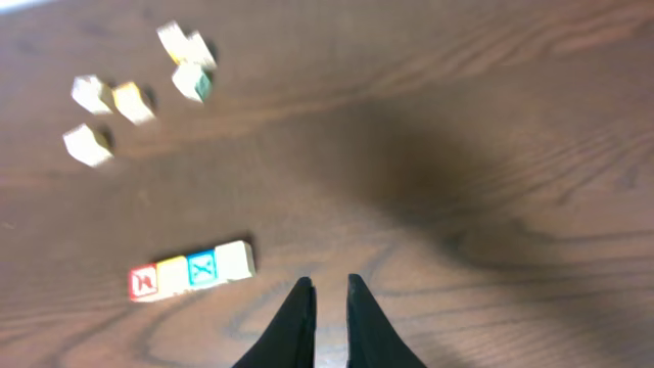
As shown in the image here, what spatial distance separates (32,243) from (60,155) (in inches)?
4.52

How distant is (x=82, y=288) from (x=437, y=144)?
0.43m

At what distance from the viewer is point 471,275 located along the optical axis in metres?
0.33

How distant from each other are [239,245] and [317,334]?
0.382 feet

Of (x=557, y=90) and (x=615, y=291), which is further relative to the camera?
(x=557, y=90)

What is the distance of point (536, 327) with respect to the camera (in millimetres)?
305

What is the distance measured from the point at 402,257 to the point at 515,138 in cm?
18.7

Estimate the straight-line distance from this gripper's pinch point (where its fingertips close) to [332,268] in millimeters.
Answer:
256

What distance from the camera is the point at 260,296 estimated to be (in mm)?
343

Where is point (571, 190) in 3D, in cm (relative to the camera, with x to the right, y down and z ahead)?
(26.0, 0.9, 34.4)

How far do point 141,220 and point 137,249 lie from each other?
1.36 inches

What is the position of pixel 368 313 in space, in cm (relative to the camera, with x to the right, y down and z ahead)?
(0.9, 2.8, 7.0)

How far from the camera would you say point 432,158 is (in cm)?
37.3

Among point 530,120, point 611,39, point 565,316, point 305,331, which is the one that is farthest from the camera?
point 611,39

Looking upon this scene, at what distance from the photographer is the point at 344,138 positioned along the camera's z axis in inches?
15.52

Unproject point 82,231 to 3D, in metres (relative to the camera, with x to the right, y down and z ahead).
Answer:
(-0.287, 0.058, 0.390)

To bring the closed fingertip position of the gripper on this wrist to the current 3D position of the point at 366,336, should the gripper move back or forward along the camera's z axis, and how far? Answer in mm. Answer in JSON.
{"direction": "back", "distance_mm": 33}

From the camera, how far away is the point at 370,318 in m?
0.07

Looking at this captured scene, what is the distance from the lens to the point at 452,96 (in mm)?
398

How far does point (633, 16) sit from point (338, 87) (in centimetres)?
37.4

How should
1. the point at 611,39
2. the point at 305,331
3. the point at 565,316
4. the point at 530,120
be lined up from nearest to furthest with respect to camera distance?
the point at 305,331 < the point at 565,316 < the point at 530,120 < the point at 611,39

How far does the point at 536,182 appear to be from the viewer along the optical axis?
35.1cm

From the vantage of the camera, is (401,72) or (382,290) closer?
(382,290)

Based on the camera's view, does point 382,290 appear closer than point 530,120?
Yes

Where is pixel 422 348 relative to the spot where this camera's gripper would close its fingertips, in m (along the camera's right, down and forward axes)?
(0.093, 0.121, 0.215)

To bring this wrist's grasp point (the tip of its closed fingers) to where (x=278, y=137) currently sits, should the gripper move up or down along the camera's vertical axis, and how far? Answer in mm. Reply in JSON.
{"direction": "up", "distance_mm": 90}

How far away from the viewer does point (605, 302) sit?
0.31 meters
